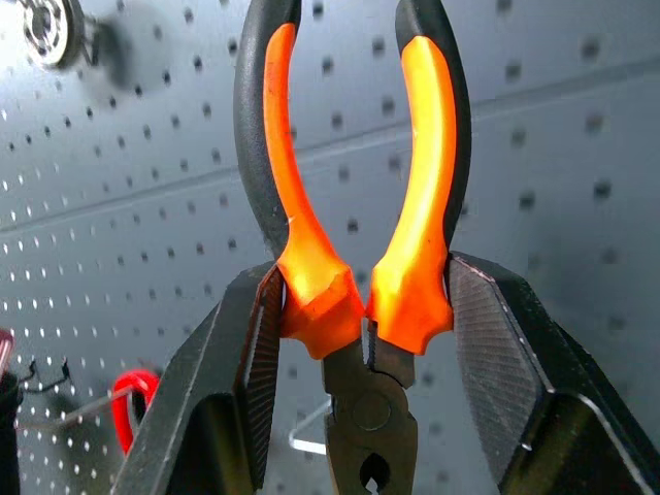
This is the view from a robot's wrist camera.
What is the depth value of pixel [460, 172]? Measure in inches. Looks like 3.6 inches.
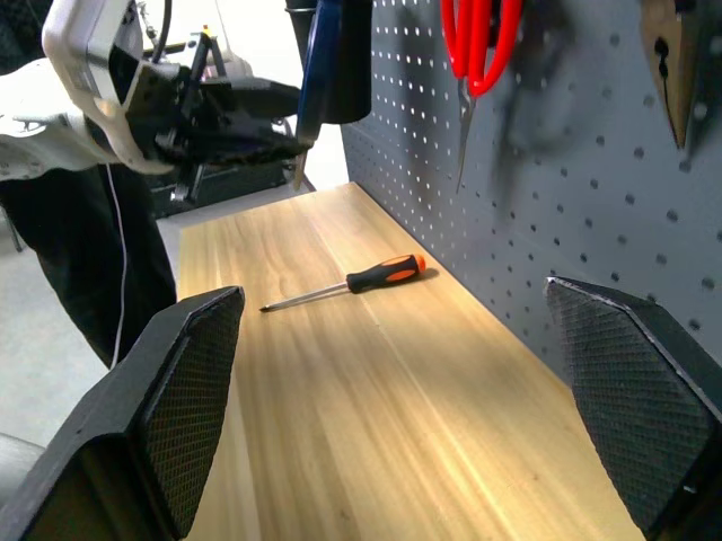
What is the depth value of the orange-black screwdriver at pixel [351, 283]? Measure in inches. Looks like 18.6 inches.
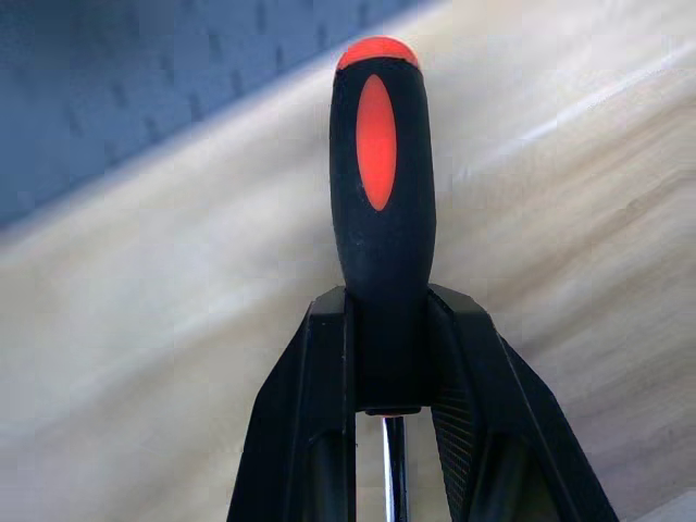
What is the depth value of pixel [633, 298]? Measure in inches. Looks like 5.7 inches.
